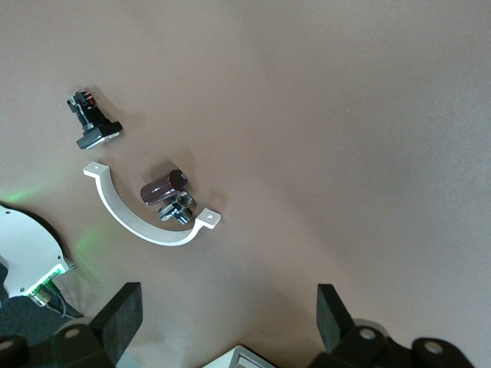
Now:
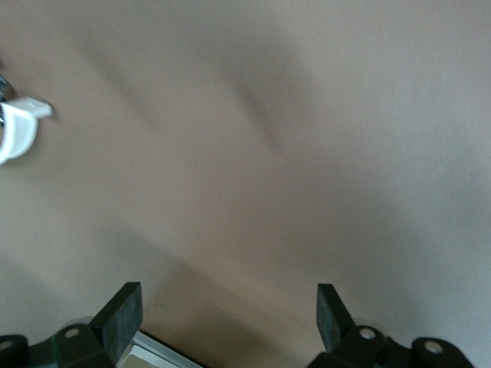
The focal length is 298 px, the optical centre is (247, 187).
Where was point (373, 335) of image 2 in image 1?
on the gripper
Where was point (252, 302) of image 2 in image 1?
hidden
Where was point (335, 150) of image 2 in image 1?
[425, 267]
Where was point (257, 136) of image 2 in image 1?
[369, 252]
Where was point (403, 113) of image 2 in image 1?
[478, 256]
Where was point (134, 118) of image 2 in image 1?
[281, 230]
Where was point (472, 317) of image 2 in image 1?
out of view
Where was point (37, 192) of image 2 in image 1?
[190, 256]
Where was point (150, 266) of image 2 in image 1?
[265, 309]
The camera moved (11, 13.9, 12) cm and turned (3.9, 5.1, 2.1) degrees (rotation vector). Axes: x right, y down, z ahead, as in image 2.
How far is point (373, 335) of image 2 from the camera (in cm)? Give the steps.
Match in image 1: it moves with the camera, so can't triangulate
Estimated depth ≈ 10.3 cm
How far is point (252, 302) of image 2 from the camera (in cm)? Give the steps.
Match in image 1: hidden, so can't triangulate
Estimated depth ≈ 34.9 cm
